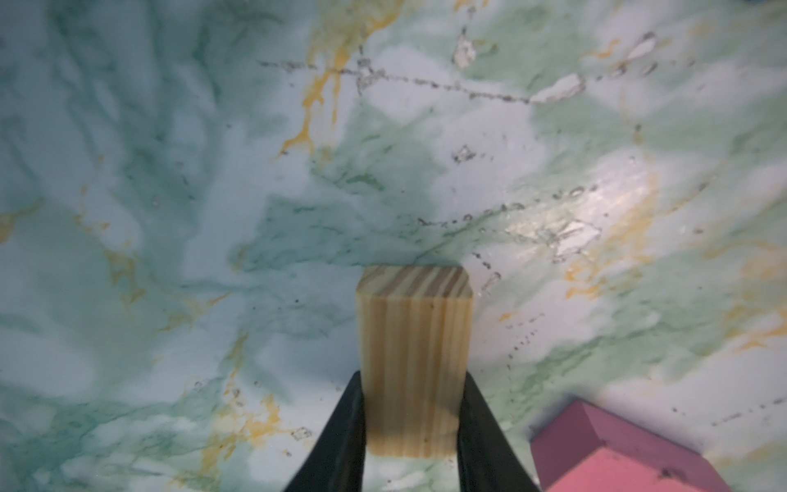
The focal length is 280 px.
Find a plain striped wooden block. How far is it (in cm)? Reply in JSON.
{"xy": [413, 303], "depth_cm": 6.8}
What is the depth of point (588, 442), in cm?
8.8
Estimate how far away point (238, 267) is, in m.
0.08
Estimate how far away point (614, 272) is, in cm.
7.7
